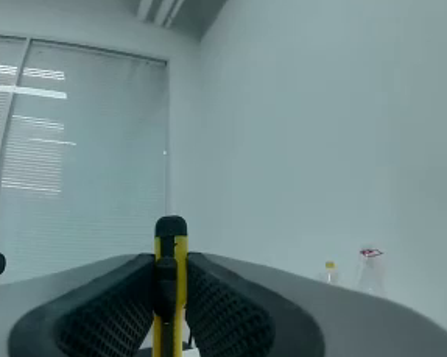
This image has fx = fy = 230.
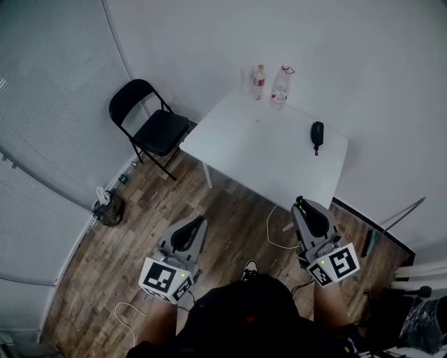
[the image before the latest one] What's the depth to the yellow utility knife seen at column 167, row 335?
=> 0.3 feet.
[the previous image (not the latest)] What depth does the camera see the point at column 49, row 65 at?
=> 4.2 feet.
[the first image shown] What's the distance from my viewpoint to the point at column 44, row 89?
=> 4.1 feet.
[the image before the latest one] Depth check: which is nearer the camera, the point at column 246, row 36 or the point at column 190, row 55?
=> The point at column 246, row 36.
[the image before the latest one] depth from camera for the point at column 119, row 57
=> 5.2 feet.
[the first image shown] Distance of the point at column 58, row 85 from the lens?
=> 4.3 feet.
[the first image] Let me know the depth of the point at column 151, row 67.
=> 5.6 feet.
